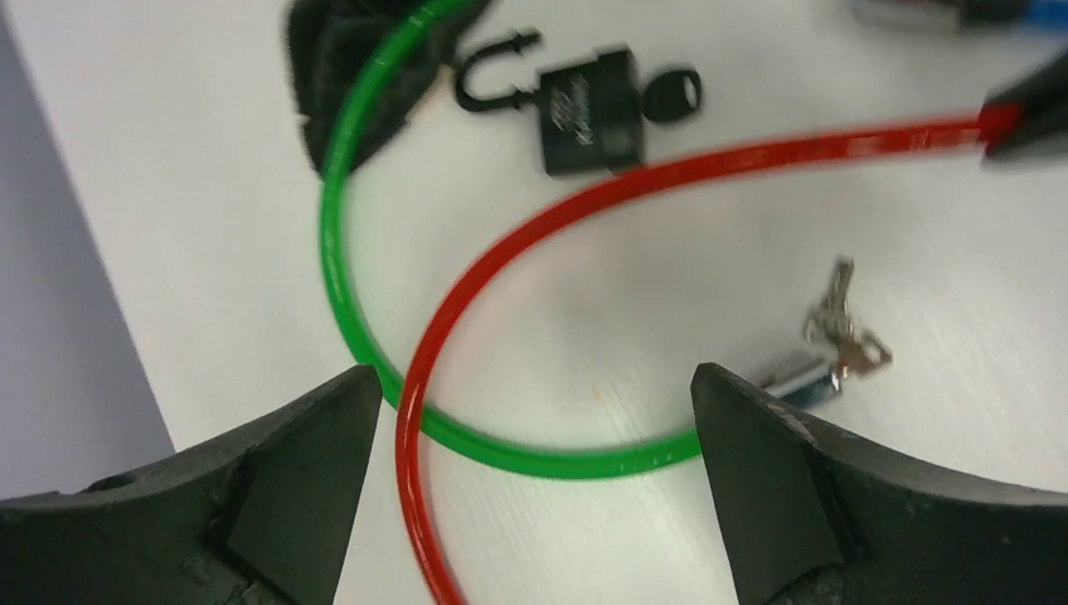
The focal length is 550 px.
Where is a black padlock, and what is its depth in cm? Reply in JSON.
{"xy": [587, 100], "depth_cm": 25.7}
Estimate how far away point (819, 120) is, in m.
0.251
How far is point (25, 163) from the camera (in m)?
0.408
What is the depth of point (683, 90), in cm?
25.2
